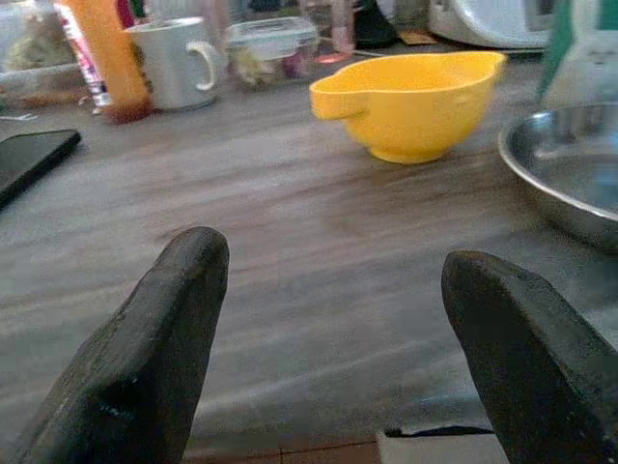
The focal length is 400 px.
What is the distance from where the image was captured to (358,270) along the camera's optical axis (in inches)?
6.92

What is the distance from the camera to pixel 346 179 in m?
0.25

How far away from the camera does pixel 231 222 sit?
220 millimetres

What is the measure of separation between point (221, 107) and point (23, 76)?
32.0 cm

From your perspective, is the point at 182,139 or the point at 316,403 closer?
the point at 316,403

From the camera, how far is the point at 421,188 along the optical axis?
0.23 meters

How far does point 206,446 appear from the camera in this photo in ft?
0.41

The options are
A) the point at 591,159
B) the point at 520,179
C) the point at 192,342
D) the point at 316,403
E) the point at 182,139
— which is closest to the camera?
the point at 192,342

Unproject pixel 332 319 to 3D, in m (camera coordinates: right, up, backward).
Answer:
(0.009, -0.035, -0.153)

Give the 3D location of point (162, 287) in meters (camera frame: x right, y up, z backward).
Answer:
(-0.027, -0.010, -0.070)

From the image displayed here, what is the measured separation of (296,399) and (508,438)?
0.07 meters

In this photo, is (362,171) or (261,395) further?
(362,171)

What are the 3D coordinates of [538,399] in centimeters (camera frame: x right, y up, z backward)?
(3.8, -2.8, -6.4)

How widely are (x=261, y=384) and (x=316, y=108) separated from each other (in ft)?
0.63

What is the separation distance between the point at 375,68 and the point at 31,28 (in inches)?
18.12

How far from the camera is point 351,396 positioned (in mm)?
130

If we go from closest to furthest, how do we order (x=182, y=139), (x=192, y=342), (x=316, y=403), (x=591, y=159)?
(x=192, y=342)
(x=316, y=403)
(x=591, y=159)
(x=182, y=139)

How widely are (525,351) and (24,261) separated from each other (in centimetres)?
23.3

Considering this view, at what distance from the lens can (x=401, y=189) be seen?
0.763ft

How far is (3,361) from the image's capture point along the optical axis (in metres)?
0.15

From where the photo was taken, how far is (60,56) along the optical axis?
507 mm

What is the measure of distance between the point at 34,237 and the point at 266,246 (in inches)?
5.52

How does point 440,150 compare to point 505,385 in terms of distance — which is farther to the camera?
point 440,150
